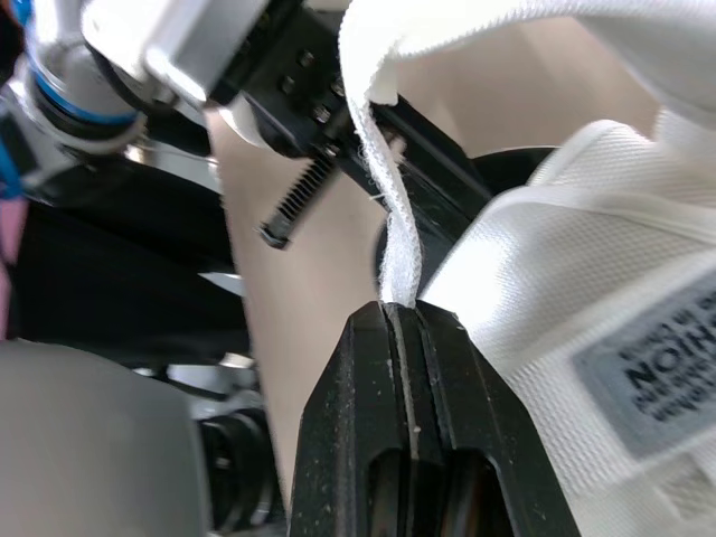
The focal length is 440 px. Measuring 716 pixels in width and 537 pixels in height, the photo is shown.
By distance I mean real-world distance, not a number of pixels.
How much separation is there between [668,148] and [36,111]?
280mm

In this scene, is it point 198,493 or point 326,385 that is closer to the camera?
point 326,385

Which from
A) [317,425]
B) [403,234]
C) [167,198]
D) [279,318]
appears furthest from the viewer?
[167,198]

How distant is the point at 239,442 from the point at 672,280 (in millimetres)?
281

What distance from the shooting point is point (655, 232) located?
9.5 cm

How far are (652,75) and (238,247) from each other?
22.7 centimetres

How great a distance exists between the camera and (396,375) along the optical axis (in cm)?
6.5

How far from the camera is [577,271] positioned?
103 millimetres

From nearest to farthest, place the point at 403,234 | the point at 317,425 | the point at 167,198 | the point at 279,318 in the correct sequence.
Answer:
the point at 317,425, the point at 403,234, the point at 279,318, the point at 167,198

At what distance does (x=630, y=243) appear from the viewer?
0.321 feet

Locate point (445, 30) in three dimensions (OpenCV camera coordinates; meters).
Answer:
(0.015, -0.040, 0.074)

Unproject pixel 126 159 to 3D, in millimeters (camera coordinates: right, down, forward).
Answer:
(-157, -73, 292)

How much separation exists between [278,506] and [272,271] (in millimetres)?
175

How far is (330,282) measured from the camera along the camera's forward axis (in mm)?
218

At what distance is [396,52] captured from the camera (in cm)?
7.4

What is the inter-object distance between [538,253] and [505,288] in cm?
1.2

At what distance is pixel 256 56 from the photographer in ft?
0.41

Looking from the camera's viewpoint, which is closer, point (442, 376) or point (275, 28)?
point (442, 376)

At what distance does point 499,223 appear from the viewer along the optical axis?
0.399ft

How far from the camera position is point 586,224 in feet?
0.35

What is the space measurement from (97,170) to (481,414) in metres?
0.29

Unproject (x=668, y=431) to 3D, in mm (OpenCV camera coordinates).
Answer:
(54, 29, 76)

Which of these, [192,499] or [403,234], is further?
[192,499]
